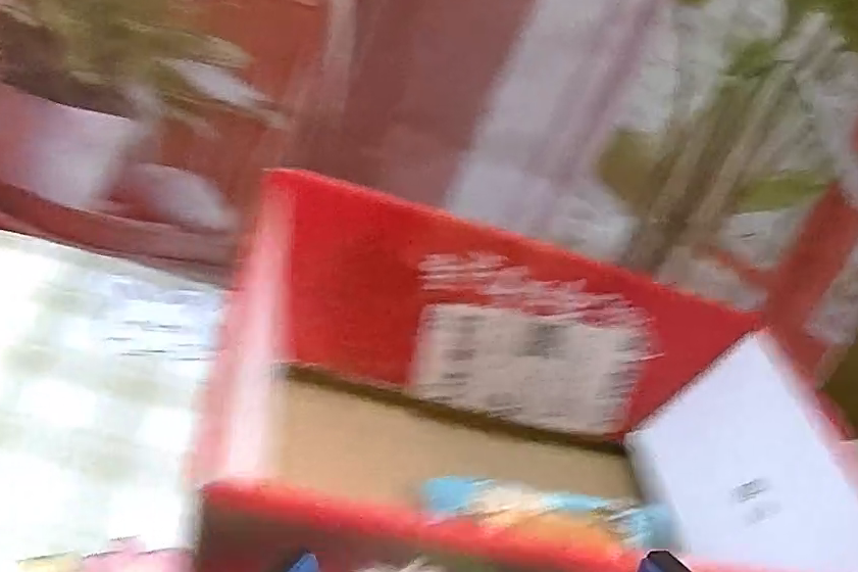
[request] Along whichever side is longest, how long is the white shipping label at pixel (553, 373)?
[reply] about 5.3 inches
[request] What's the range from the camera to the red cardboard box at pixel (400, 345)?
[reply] about 16.9 inches
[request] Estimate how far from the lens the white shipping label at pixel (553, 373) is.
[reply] about 17.8 inches
